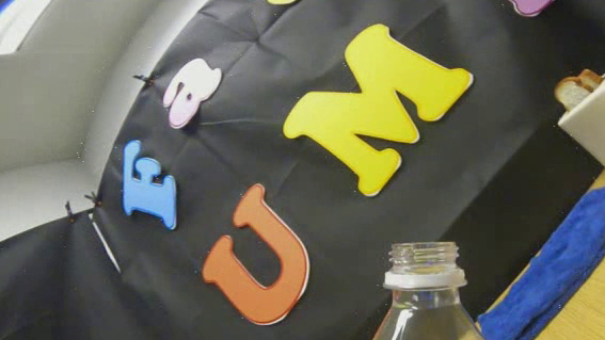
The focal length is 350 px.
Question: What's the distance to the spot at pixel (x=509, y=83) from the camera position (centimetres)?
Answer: 53.3

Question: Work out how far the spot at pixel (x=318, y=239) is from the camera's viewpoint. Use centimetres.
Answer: 66.1

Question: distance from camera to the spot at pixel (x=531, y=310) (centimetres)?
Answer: 31.4

